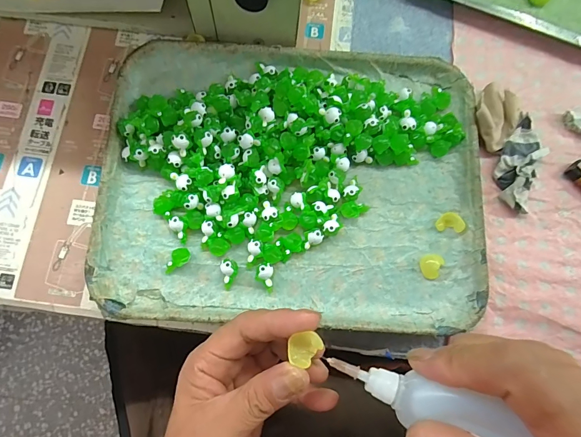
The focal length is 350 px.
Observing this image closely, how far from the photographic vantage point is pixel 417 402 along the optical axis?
0.185m

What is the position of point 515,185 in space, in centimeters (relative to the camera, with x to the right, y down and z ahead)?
(20.9, -3.0, 33.4)

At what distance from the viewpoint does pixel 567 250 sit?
13.43 inches

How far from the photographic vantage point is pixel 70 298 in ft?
1.008

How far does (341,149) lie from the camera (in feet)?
1.088

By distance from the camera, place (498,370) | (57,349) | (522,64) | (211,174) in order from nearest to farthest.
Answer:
(498,370) < (211,174) < (522,64) < (57,349)

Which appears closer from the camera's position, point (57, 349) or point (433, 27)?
point (433, 27)

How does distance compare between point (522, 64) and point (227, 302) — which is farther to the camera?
point (522, 64)

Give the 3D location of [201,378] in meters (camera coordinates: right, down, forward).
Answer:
(-0.055, 0.099, 0.218)

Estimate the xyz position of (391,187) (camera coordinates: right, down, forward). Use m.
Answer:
(0.097, -0.030, 0.341)

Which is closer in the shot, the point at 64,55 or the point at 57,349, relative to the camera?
the point at 64,55

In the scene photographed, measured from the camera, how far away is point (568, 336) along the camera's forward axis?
324 millimetres

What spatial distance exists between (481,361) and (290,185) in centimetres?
21.5

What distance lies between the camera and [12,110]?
34.3 centimetres

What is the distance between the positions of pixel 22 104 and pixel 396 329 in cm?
41.3

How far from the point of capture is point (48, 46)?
1.177ft

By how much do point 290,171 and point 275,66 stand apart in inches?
4.50

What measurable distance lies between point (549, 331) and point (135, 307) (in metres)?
0.367

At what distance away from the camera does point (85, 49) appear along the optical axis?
362mm

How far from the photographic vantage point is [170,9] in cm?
35.5

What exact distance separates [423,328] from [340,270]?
0.083 metres

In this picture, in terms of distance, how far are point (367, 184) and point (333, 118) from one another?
0.070 m

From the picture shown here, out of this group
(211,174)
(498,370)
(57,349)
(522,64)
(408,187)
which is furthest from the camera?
(57,349)
